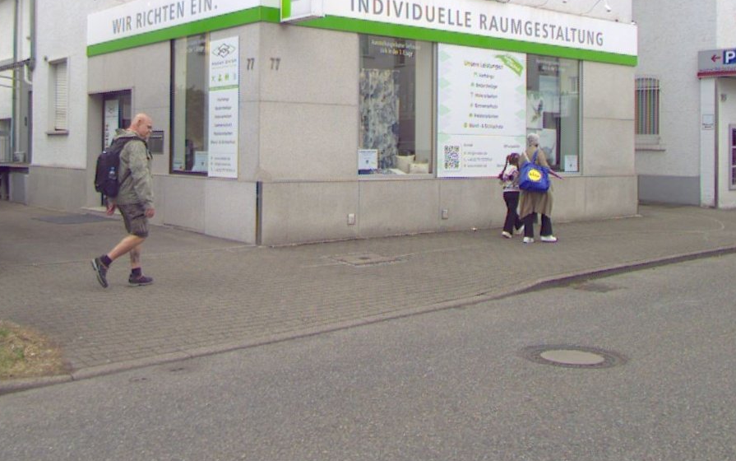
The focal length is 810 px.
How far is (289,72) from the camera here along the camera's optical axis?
11572 mm

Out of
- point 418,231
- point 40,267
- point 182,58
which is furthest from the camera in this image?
point 182,58

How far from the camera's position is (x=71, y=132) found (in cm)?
1582

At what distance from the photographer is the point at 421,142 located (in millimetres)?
13950

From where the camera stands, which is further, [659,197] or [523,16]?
[659,197]

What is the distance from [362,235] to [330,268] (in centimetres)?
253

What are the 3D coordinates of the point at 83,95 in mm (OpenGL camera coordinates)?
(-5619, 2530, -15265)

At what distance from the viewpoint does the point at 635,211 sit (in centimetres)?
1738

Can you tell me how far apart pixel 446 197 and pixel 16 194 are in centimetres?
1057

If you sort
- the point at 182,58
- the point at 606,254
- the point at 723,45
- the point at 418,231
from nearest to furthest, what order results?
1. the point at 606,254
2. the point at 418,231
3. the point at 182,58
4. the point at 723,45

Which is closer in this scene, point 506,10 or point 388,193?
point 388,193

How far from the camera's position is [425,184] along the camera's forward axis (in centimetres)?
1368

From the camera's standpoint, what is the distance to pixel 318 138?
12.1 metres

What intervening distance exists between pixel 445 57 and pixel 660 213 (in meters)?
6.04

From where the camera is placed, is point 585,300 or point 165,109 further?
point 165,109

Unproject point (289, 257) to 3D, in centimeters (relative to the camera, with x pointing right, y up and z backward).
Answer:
(-99, -33, -1021)

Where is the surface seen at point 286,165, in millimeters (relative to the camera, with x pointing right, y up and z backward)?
(-1183, 890, -11703)

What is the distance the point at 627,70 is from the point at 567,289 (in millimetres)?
9883

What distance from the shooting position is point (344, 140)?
1242 cm

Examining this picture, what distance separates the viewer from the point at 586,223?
15.1 meters

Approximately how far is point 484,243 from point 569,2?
658 centimetres

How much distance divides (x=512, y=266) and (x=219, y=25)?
17.5 ft

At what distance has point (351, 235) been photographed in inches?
479
